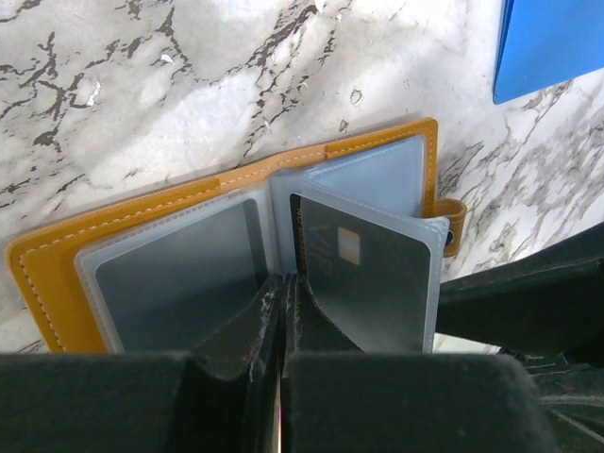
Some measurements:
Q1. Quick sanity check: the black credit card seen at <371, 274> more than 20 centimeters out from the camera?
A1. no

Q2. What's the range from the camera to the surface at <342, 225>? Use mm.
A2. 119 millimeters

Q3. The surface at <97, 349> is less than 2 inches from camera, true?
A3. no

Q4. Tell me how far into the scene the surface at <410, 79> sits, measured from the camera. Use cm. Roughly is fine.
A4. 17 centimeters

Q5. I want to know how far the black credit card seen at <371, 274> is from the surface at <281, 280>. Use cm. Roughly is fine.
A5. 3 centimeters

